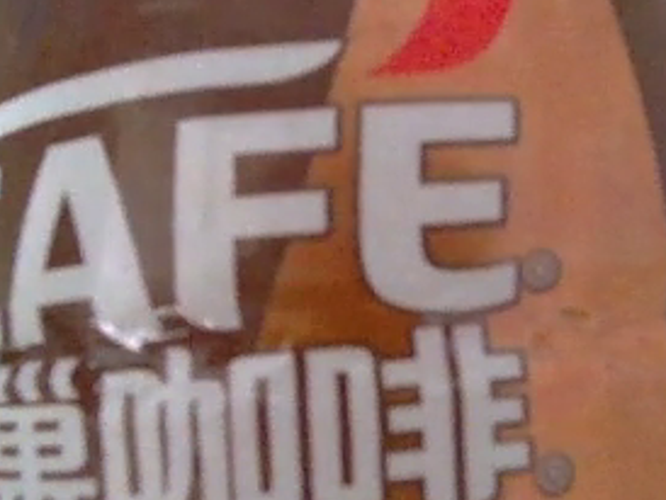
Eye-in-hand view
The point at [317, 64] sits 5.0 centimetres from the camera.
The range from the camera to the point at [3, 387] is 5.4 centimetres.
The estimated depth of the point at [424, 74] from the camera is 4.9 centimetres.
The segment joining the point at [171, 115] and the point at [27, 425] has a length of 1.8 centimetres.
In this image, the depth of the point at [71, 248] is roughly 5.3 centimetres.
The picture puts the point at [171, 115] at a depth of 5.1 centimetres.
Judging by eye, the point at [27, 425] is 5.3 centimetres from the camera.
